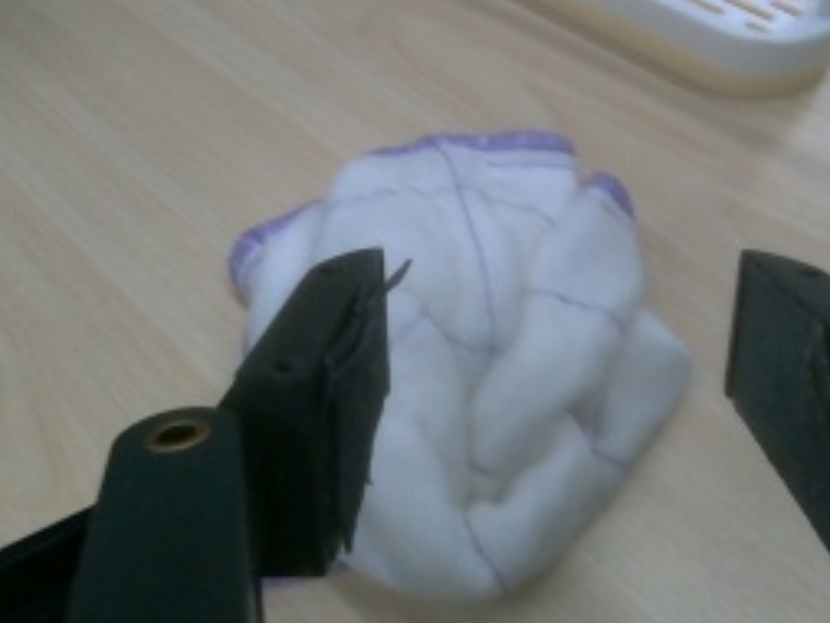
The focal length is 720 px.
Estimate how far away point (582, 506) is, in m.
0.164
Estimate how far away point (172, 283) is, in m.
0.218
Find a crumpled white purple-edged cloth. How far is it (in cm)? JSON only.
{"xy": [487, 336], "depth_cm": 16.1}
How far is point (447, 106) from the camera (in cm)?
26.0
